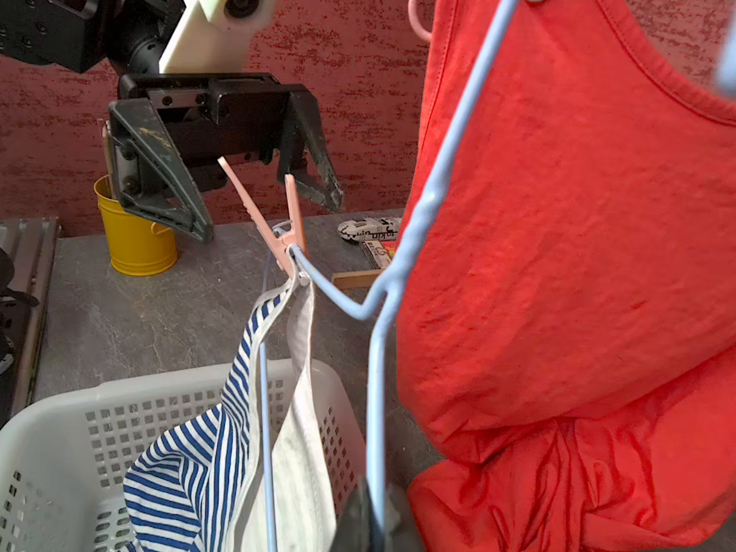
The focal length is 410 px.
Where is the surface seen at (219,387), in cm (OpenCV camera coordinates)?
(-13.6, 9.5, 37.4)

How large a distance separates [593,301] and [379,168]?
0.67 metres

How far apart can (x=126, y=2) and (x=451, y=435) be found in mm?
409

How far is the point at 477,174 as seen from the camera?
25.1cm

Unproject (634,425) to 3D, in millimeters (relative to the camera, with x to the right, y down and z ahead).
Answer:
(265, 139, 404)

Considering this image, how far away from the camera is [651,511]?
1.221 feet

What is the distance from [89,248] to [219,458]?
511mm

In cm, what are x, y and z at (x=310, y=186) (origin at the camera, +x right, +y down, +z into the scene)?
(-4.2, -6.0, 29.9)

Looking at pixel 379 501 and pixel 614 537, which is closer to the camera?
pixel 379 501

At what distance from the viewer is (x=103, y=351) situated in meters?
0.50

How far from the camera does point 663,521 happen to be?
0.36 m

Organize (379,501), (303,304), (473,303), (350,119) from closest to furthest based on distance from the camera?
(379,501), (303,304), (473,303), (350,119)

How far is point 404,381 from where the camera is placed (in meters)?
0.36

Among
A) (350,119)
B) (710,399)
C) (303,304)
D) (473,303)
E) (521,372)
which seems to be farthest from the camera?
(350,119)

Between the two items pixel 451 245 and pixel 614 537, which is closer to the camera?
pixel 451 245

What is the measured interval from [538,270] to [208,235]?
0.705 feet

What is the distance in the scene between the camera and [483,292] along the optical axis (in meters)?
0.29

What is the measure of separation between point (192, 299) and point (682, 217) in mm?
569

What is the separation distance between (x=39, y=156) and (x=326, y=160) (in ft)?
1.96

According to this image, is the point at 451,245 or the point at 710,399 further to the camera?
the point at 710,399

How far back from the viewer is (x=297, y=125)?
0.29 m

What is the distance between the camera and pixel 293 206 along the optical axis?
0.23 m

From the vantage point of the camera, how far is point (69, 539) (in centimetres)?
33.2
